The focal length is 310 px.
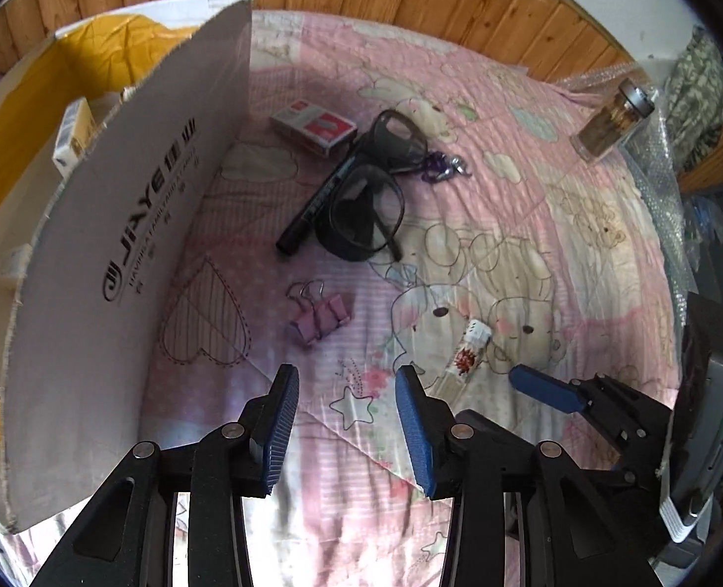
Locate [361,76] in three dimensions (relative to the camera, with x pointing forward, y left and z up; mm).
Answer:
(281, -3, 244)

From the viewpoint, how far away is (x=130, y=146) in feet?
0.273

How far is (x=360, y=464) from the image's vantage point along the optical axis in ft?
0.546

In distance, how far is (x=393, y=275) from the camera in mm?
213

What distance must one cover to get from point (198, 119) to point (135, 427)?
18.5cm

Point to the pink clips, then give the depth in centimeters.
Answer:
(321, 315), 18.8 centimeters

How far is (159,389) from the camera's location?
149mm

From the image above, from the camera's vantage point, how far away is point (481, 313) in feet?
0.729

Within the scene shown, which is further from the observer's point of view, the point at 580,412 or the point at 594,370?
the point at 594,370

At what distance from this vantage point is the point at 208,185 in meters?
0.191

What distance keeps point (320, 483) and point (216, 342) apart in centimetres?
10.7

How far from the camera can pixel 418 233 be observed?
0.230 metres

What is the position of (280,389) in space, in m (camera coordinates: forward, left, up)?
(0.099, 0.028, -0.033)

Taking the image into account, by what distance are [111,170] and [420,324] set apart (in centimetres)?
19.6

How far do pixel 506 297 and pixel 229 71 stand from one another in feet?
0.878

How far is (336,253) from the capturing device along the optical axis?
205 millimetres

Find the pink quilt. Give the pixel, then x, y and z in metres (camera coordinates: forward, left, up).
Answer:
[521, 224], at (0.269, -0.160, 0.068)

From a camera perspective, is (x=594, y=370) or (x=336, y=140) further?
(x=594, y=370)

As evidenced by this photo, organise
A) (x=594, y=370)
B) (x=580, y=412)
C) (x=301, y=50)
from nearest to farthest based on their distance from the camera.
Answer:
(x=580, y=412) < (x=594, y=370) < (x=301, y=50)
